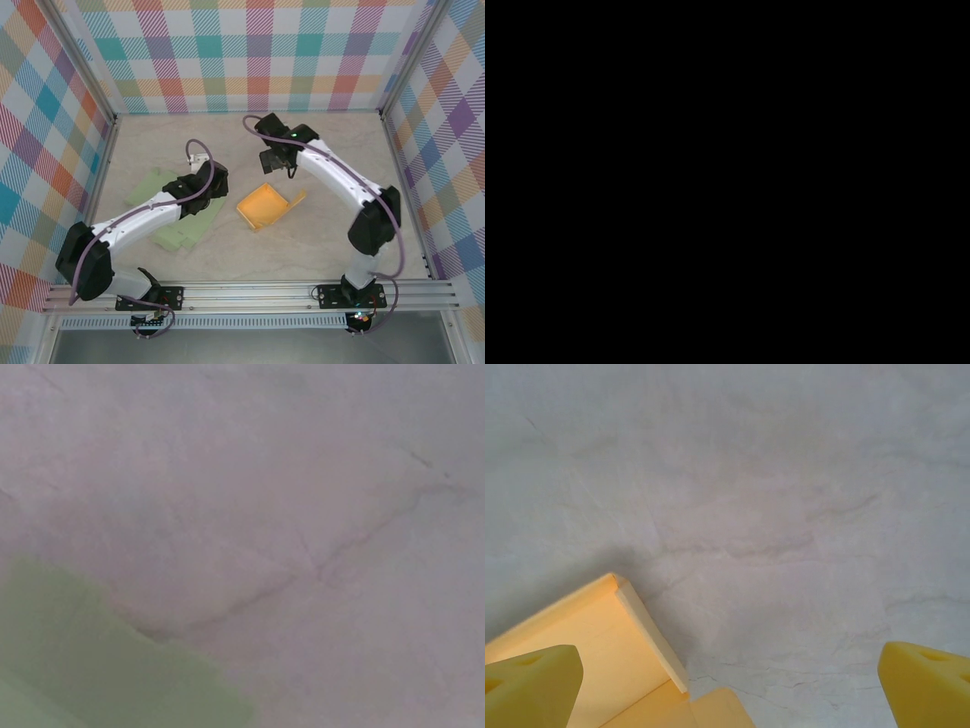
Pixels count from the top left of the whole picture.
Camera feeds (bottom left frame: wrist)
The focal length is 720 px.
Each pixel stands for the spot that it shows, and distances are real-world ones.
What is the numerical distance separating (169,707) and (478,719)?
10.9cm

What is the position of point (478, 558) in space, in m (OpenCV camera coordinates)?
(0.087, 0.006, 0.292)

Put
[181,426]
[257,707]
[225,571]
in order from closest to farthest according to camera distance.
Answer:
[257,707] < [225,571] < [181,426]

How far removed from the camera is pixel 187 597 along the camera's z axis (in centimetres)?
26.6

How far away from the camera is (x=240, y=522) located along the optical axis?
28.3cm

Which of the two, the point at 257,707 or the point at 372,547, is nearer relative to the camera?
the point at 257,707

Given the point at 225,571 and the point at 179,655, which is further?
the point at 225,571

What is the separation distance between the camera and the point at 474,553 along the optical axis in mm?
293

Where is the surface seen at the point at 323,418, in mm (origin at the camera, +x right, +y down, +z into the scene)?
(31, -51, 311)

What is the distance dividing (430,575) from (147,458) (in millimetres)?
116

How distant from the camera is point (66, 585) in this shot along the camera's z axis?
23.4 cm

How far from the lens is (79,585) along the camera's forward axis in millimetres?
233

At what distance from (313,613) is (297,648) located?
0.050 feet

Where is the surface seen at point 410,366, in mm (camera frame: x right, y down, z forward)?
(68, -74, 329)

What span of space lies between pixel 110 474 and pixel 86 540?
0.100 ft

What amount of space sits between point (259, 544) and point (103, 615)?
7.5 centimetres

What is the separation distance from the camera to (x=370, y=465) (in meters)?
0.30

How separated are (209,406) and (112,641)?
0.12m

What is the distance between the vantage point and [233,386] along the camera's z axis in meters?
0.31

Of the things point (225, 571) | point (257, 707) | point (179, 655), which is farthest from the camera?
point (225, 571)

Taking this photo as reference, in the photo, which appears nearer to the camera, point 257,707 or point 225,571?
point 257,707

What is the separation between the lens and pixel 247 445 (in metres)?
0.30

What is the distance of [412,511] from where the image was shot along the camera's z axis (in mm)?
297
